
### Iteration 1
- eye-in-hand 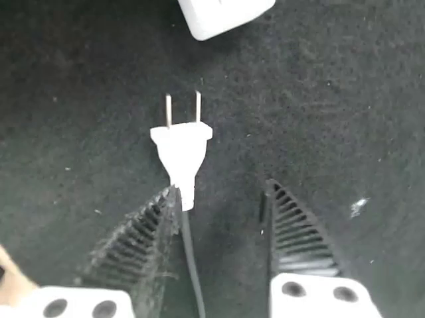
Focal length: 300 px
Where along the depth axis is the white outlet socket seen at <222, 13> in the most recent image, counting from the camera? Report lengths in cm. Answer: 10.5 centimetres
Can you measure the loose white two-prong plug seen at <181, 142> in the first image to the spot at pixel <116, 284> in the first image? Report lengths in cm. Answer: 5.9 centimetres

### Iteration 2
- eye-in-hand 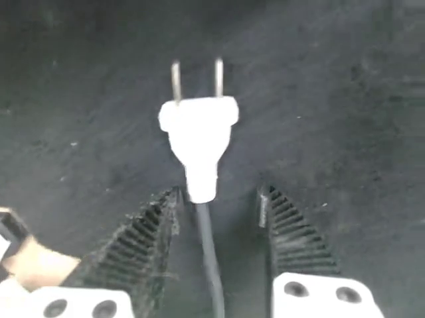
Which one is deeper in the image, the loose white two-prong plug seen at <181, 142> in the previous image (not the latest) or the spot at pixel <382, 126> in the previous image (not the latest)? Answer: the spot at pixel <382, 126> in the previous image (not the latest)

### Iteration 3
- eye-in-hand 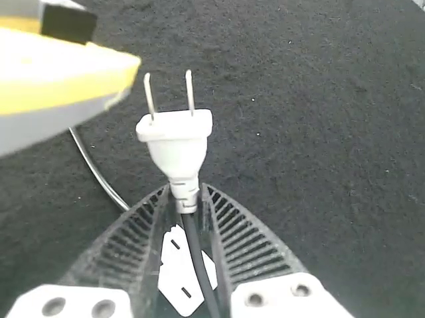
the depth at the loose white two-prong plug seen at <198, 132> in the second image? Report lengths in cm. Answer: 10.4 centimetres
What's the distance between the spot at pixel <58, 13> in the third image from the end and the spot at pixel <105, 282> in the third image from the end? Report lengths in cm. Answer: 9.1 centimetres
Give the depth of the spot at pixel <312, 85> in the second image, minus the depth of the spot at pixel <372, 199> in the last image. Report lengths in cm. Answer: -12.2 centimetres
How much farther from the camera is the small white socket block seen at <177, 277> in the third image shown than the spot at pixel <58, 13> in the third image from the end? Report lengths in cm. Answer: 6.4 centimetres
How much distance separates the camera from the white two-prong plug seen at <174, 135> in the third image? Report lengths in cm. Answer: 10.4 centimetres
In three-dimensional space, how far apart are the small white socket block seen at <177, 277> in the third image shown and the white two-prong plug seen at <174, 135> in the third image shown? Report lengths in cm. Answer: 10.0 centimetres
